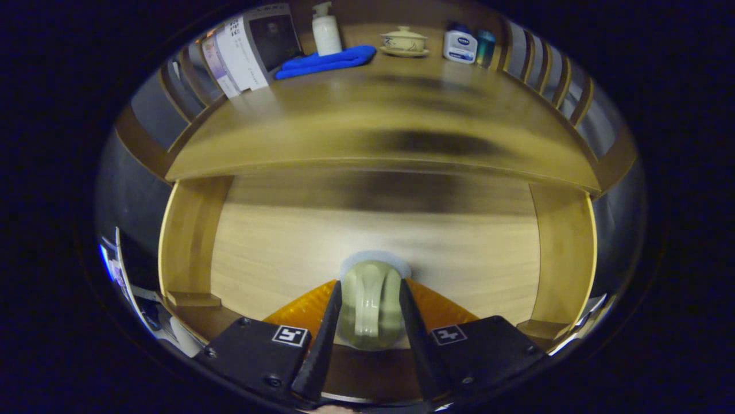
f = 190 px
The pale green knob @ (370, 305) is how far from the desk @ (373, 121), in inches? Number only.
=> 5.7
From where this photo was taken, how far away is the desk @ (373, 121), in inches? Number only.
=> 4.6
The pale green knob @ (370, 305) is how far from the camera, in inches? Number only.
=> 4.4
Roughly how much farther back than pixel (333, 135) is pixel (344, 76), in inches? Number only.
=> 1.9
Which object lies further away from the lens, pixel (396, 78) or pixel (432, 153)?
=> pixel (396, 78)
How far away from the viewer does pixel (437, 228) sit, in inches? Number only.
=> 7.7
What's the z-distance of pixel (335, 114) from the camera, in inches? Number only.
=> 4.8
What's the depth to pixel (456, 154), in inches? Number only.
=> 4.0
